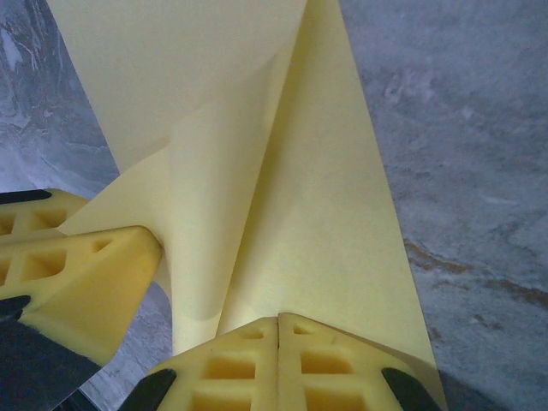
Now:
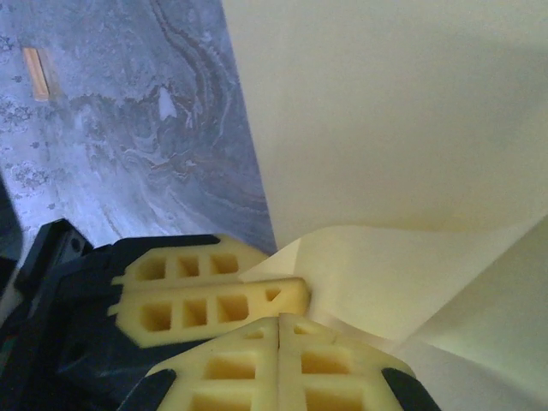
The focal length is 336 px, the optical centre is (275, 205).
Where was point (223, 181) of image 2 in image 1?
[76, 123]
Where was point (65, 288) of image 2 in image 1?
out of view
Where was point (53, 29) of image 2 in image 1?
out of view
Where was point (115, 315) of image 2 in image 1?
out of view
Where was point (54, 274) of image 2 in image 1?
out of view
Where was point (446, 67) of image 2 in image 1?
out of view
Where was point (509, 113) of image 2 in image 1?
out of view
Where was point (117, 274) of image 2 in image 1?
out of view
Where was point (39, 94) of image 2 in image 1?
out of view
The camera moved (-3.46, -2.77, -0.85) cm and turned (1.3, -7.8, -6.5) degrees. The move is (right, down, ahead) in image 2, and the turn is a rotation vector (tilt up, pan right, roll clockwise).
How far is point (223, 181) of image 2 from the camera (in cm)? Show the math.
In image 1: (76, 123)
Lens distortion: small
Corrected for the turn = (76, 123) rotated by (-1.3, 7.8, 6.5) degrees = (143, 118)
Disparity in x = 143 - 223 = -80 px
Pixels from centre = 143 - 275 = -132 px
Depth = (focal length * move right - pixels from centre * move ahead) / disparity = (336 * (-3.46) - (-132) * (-0.85)) / (-80) = (-1162.56 - 112.2) / (-80) = -1274.76 / (-80) = 15.9 cm
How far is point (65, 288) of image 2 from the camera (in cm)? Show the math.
In image 1: out of view, so can't triangulate
Depth by eye ≈ 11.0 cm
